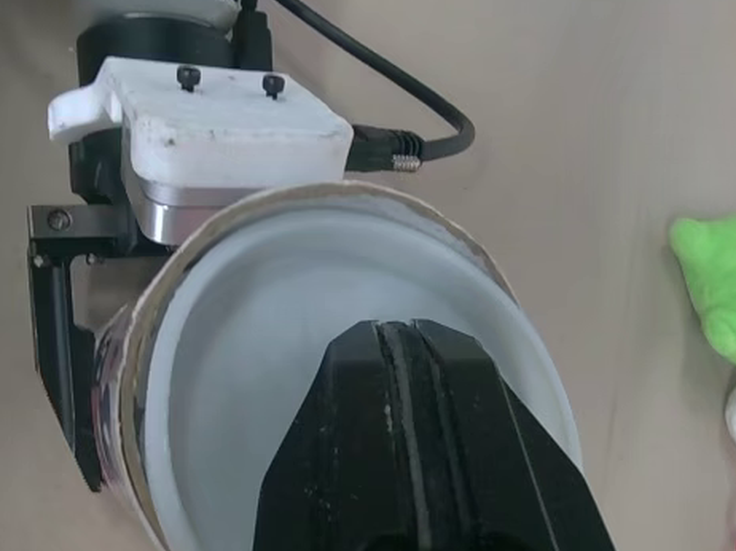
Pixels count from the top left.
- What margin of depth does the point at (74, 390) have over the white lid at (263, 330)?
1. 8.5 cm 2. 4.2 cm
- 1.
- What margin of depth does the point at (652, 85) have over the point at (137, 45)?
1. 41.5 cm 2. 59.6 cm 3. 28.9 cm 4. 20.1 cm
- 4.
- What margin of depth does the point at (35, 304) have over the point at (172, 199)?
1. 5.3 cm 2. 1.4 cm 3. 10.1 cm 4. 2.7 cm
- 1.
